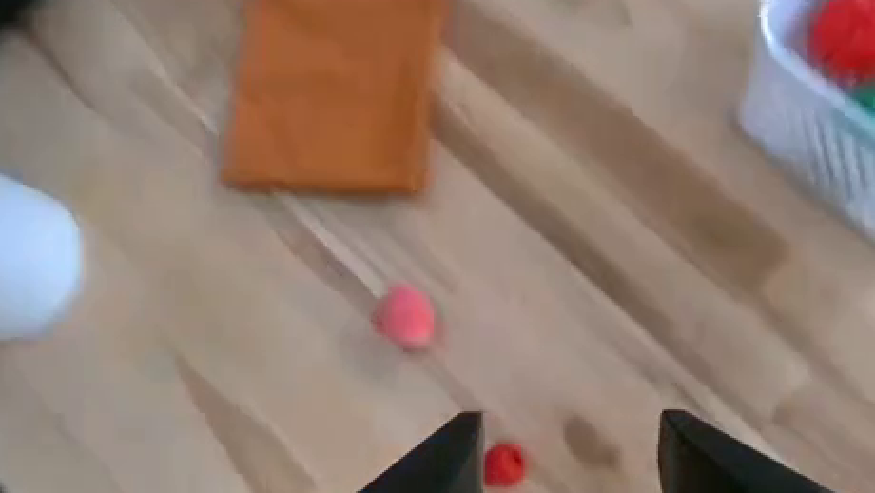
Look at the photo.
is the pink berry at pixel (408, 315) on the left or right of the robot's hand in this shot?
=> left
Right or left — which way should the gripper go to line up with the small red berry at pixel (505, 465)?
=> left
